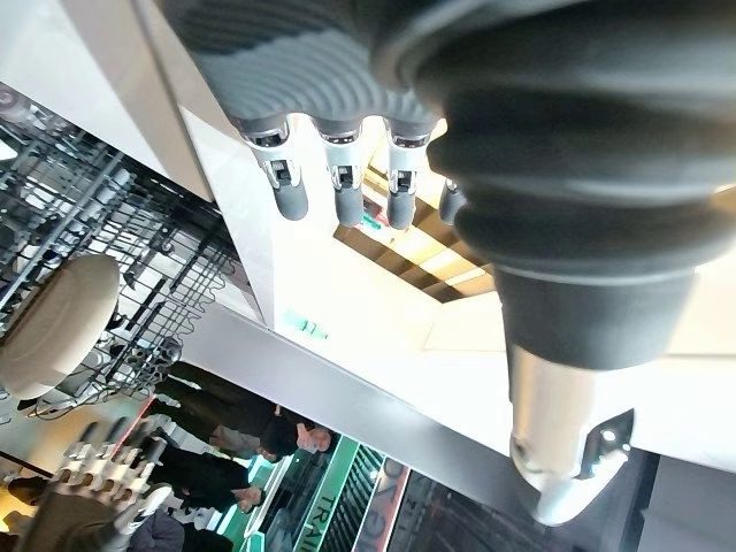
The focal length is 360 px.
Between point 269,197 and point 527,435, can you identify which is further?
point 269,197

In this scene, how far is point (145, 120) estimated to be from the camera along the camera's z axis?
251 millimetres

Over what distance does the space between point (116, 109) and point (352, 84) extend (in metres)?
0.25

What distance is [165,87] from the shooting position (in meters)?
0.21

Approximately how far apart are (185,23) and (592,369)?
4.09 inches

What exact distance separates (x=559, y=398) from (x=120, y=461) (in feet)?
1.53

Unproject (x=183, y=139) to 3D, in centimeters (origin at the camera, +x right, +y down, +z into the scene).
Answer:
(-13.6, -11.3, 25.7)

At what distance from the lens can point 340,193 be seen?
0.16 metres

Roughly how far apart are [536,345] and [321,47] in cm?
7.7

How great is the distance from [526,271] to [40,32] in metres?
0.29

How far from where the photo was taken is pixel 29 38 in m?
0.21

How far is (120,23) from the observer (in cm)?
17.4

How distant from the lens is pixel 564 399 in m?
0.08

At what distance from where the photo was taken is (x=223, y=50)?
0.246ft

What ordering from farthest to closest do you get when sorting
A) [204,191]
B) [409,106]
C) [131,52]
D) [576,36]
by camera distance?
[204,191], [131,52], [409,106], [576,36]

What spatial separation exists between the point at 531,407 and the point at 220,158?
20.8cm

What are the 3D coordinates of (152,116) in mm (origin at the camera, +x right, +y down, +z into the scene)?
(-150, -123, 244)

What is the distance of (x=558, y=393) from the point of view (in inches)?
3.23

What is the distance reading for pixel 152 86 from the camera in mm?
212

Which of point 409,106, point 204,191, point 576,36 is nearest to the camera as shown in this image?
point 576,36

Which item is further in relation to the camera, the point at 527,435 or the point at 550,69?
the point at 527,435

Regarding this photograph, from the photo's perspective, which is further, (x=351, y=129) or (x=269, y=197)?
(x=269, y=197)

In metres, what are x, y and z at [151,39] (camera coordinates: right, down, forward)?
(-0.108, -0.125, 0.175)
